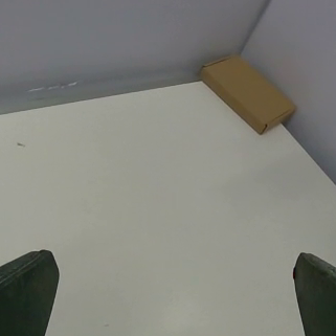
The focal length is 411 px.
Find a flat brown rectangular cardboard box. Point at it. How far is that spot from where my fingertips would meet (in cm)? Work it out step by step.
Where the fingertips would meet: at (173, 258), depth ≈ 15.0 cm
Flat brown rectangular cardboard box: at (248, 92), depth ≈ 91.5 cm
Ahead = object depth − fingertip depth = 91.5 − 15.0 = 76.5 cm
Right of the fingertips ≈ 14.3 cm
Down from the fingertips ≈ -28.6 cm
Straight-line distance = √(ahead² + right² + down²) = √(76.5² + 14.3² + (-28.6)²) = 82.9 cm
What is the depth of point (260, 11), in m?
0.937
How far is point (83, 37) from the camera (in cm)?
70.3
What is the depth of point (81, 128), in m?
0.721
